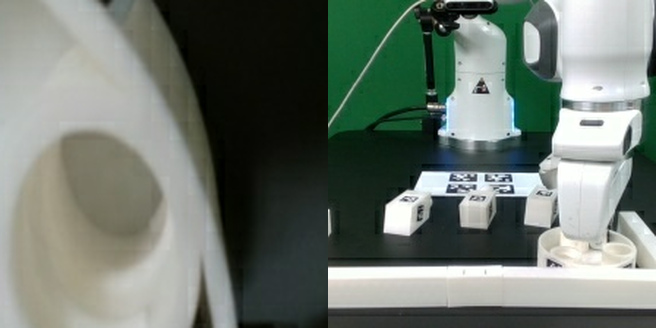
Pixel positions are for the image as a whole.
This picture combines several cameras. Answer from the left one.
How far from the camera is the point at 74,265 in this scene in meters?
0.083

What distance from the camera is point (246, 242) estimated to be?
91 mm

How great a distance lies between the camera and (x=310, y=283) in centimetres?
9.4

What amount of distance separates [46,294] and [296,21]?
65mm

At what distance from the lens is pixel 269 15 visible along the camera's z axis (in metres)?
0.079

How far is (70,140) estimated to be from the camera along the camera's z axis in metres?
0.079

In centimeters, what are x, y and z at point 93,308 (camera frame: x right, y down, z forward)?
(-1.6, 1.8, 8.3)

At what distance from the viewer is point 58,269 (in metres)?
0.083

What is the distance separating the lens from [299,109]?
8.3cm

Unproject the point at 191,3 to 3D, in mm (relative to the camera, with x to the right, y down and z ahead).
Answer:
(6, -20, 78)

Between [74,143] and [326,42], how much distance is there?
0.057 metres

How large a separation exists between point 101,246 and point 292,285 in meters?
0.049

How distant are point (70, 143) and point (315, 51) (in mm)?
56

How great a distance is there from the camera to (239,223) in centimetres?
9.0

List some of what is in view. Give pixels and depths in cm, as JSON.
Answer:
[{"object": "seat", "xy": [23, 62], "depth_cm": 7.4}]
